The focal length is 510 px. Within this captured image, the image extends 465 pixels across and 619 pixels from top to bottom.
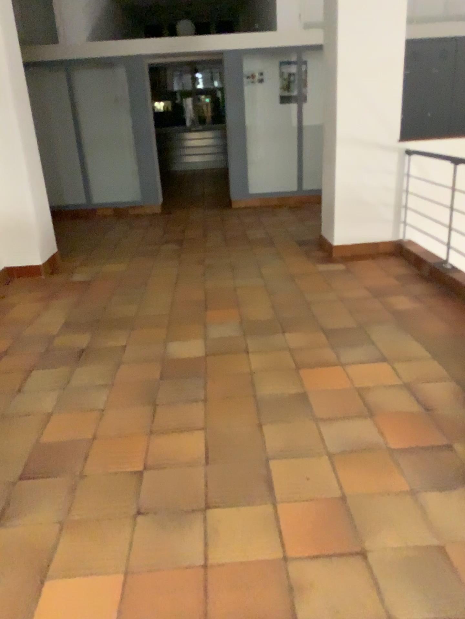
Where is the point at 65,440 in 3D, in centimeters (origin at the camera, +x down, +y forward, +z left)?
(62, 230, 75)

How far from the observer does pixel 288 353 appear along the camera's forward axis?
9.83ft

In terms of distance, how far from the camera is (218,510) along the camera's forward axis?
6.02 feet

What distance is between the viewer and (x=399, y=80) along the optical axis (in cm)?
446

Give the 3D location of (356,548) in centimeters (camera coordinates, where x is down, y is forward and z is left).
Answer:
(79, 164, -40)

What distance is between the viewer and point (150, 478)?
201 cm

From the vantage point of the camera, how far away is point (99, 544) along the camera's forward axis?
1724 mm

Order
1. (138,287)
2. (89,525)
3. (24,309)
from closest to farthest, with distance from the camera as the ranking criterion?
(89,525) < (24,309) < (138,287)

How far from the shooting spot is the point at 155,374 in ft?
9.33

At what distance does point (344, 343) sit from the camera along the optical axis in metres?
3.07

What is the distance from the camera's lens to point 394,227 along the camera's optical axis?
4863 mm

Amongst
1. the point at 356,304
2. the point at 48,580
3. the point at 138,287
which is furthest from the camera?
the point at 138,287

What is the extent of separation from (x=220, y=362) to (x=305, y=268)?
6.26ft

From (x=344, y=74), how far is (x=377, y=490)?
3.64 m

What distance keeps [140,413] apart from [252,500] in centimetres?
82

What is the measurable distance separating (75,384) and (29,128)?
9.58 feet

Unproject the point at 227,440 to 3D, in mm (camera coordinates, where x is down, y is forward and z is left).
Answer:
(603, 2229, 17)

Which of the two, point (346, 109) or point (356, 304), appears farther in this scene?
point (346, 109)

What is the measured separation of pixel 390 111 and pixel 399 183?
2.14ft

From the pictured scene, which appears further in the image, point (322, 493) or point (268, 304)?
point (268, 304)

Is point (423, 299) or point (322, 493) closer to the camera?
point (322, 493)

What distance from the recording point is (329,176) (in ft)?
15.5

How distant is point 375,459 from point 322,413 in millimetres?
388
